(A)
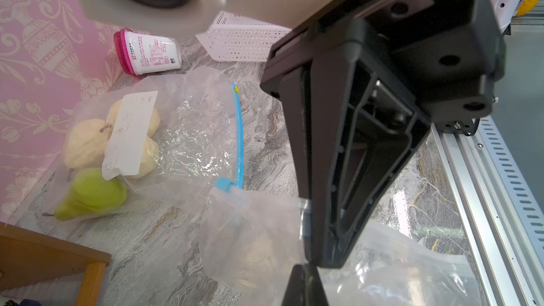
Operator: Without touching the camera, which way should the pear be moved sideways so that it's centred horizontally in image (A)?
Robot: right
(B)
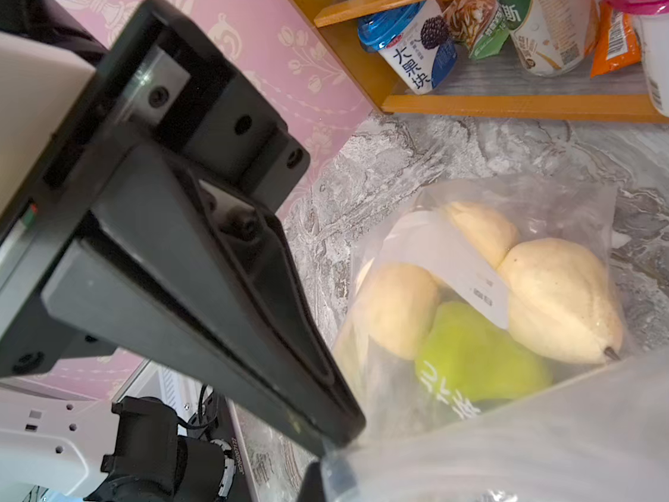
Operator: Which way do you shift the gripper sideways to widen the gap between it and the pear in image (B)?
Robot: left
